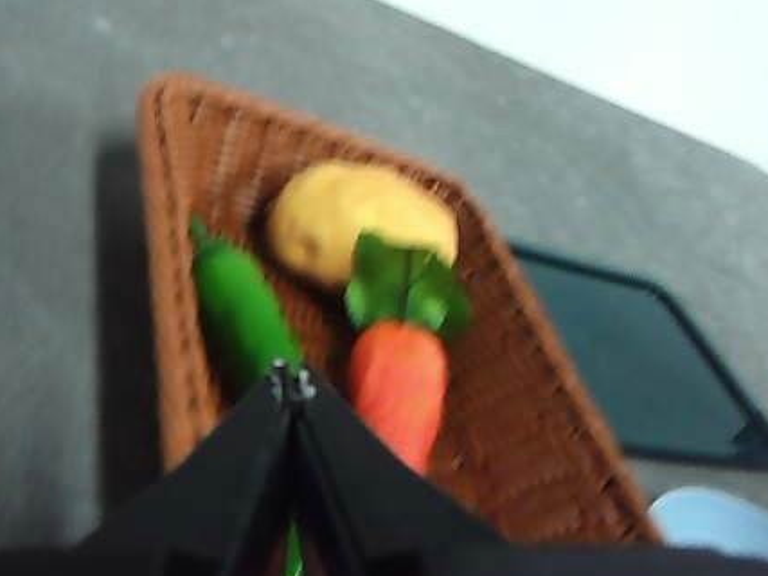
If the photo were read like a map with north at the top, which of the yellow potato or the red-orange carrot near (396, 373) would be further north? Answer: The yellow potato.
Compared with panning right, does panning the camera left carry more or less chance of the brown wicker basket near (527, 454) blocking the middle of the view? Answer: Less.
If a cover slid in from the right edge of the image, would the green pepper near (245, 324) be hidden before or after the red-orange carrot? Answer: After.
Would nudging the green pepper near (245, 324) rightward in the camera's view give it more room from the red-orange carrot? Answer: No.
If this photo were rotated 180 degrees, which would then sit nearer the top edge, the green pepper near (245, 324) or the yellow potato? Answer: The green pepper.
